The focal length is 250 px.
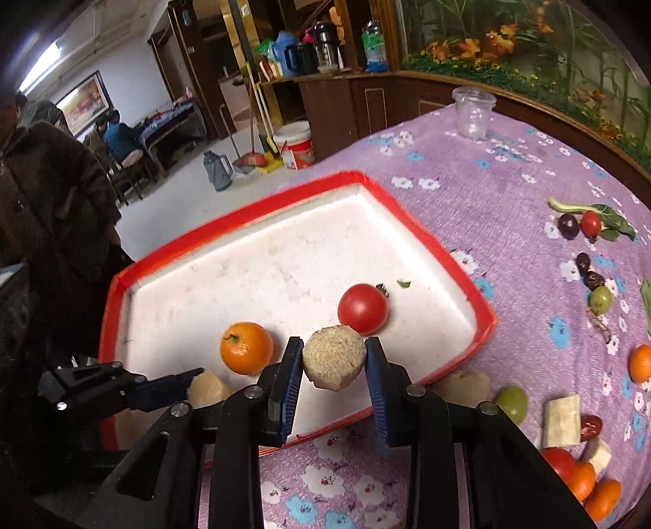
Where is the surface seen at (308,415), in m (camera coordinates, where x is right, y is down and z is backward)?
(-0.015, 0.084, -0.139)

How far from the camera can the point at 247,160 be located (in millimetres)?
1970

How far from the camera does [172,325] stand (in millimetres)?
189

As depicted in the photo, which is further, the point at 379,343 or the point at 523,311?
the point at 523,311

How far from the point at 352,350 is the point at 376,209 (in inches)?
6.45

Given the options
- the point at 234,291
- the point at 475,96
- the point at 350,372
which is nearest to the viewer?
the point at 350,372

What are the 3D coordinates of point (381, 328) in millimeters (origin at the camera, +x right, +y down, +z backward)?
(34, 33, -167)

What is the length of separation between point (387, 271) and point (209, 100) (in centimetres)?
354.1

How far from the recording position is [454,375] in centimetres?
11.8

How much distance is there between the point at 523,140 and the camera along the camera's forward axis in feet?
1.053

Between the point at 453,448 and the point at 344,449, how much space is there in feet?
0.327

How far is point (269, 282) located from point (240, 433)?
15.3 cm

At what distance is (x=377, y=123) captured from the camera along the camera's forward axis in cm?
122.3

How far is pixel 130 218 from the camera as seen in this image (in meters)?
2.142

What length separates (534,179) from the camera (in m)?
0.247

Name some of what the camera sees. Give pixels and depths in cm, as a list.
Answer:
- purple flowered tabletop (509, 191): 23.5 cm

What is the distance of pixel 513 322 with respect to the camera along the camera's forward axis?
6.01 inches

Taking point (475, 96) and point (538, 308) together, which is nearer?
point (538, 308)
